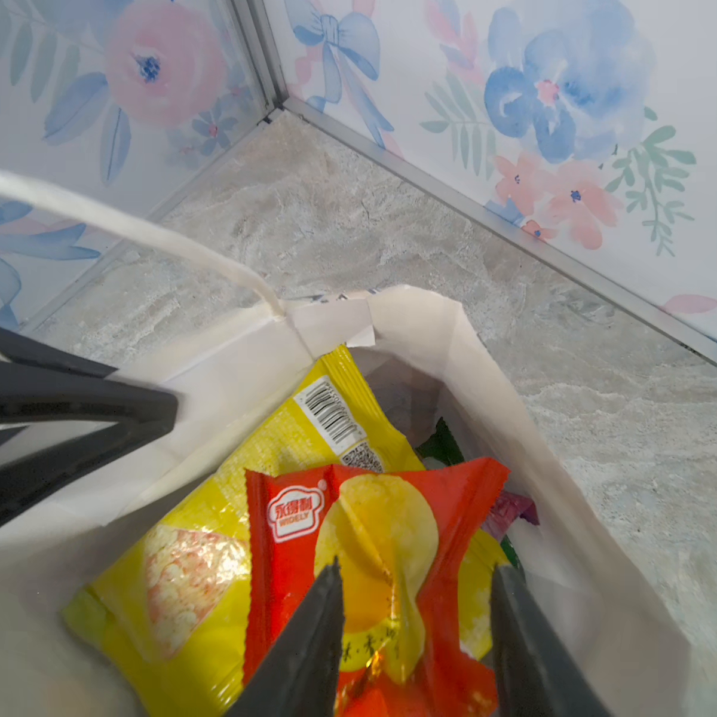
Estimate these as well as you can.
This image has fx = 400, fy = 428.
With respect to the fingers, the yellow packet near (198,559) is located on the left.
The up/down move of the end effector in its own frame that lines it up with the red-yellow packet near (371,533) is 0.02 m down.
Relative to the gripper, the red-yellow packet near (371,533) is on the left.
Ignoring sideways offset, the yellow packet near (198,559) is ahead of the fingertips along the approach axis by 0.05 m.
